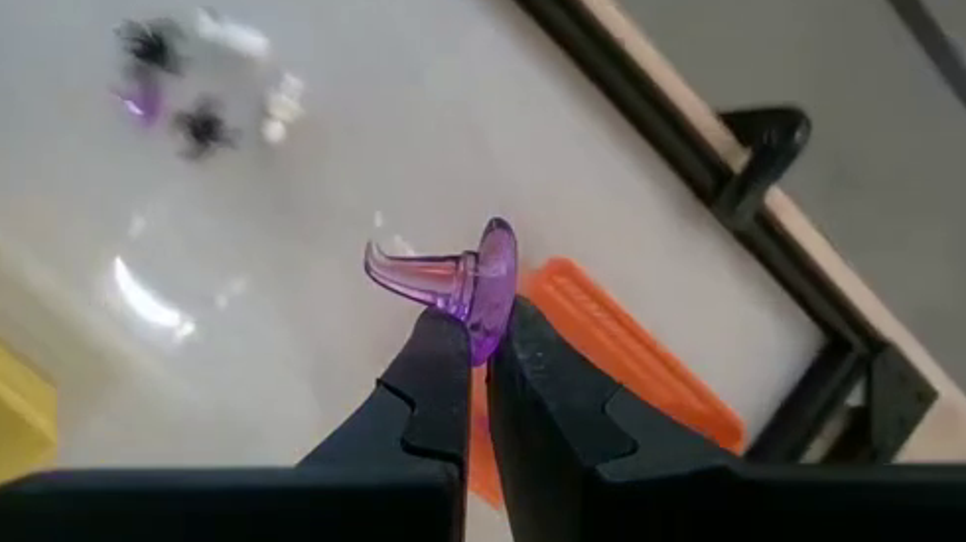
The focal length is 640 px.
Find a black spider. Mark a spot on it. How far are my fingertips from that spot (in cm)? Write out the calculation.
Where the fingertips would meet: at (494, 340), depth: about 10.9 cm
Black spider: at (209, 135), depth: about 31.6 cm
Forward = object depth - fingertip depth = 31.6 - 10.9 = 20.7 cm
Right of the fingertips: about -12.0 cm
Down from the fingertips: about -6.6 cm
Distance = sqrt(forward^2 + right^2 + down^2) = sqrt(20.7^2 + (-12.0)^2 + (-6.6)^2) = 24.8 cm
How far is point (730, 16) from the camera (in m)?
1.38
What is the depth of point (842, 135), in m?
1.48
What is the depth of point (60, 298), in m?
0.30
